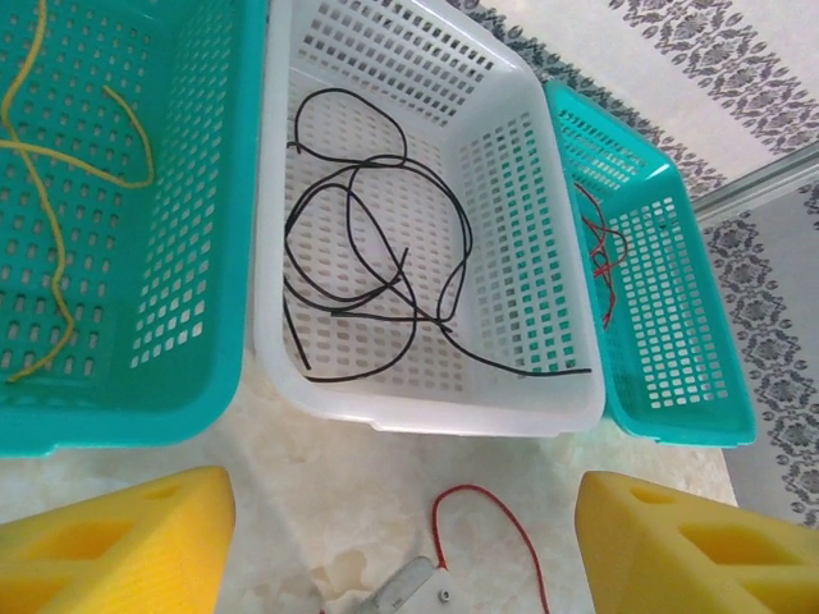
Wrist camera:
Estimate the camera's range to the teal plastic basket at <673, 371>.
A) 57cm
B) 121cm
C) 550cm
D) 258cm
A) 57cm

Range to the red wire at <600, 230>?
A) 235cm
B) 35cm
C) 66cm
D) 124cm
C) 66cm

